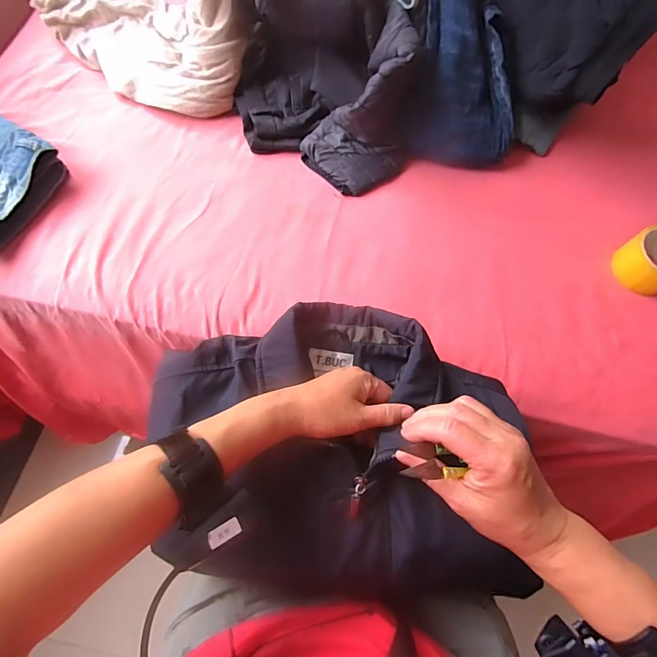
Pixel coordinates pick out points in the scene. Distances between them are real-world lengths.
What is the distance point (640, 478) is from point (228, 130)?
2.849 ft

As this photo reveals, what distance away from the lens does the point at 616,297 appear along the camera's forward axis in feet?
1.971

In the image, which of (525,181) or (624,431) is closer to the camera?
(624,431)

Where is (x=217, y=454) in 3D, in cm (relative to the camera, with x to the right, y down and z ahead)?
(-8.3, 9.4, 29.8)

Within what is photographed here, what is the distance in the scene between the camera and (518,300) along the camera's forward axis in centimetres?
59.2

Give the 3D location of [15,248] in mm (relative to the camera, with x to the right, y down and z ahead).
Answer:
(-460, -117, 585)

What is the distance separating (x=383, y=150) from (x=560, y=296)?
14.37 inches

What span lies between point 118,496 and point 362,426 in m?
0.191

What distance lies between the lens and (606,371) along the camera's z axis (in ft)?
1.824

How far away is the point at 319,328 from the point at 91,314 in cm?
35.0

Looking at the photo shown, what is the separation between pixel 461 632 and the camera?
16.29 inches

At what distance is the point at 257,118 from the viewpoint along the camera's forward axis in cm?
66.1

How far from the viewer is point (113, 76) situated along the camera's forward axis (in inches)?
27.87

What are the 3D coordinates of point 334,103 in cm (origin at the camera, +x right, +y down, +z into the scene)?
(1.1, -38.9, 68.8)

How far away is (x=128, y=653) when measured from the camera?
83.0cm

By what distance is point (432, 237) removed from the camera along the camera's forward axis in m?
0.627

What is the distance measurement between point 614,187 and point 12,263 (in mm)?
990

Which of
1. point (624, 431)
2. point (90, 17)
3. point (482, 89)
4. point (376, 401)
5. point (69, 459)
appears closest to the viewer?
point (376, 401)

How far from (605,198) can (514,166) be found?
0.554 feet

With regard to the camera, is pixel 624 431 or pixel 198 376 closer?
pixel 198 376

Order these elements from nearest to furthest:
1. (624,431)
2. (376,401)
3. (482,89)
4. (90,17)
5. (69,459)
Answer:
1. (376,401)
2. (624,431)
3. (482,89)
4. (90,17)
5. (69,459)

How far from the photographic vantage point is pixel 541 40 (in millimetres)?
621
